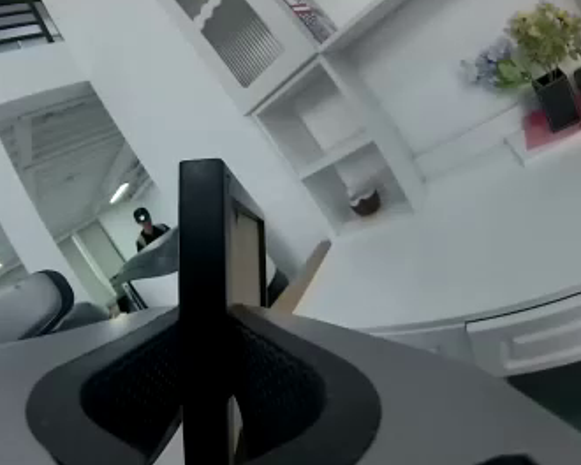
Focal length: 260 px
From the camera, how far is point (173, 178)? 1.554 metres
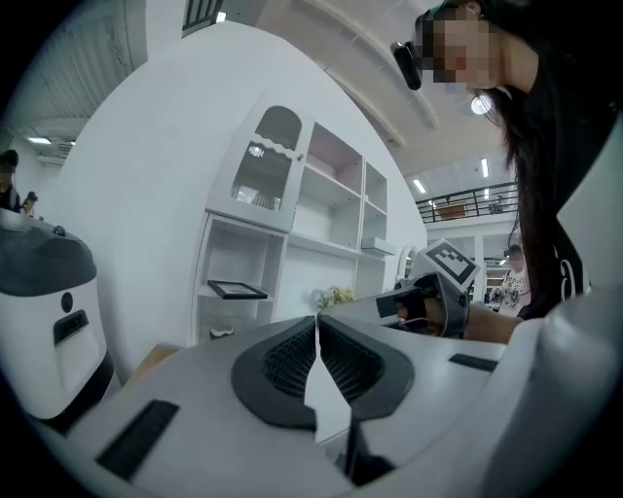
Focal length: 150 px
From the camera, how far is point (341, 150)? 0.841 metres
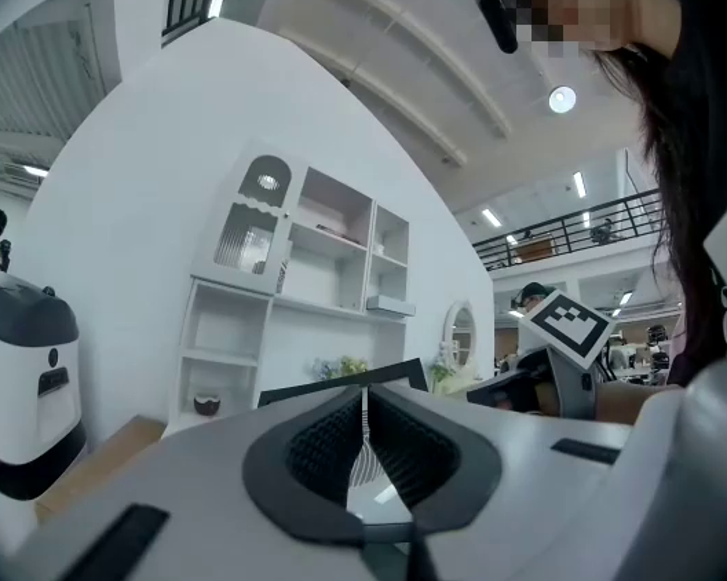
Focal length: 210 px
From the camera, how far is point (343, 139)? 1.425 metres
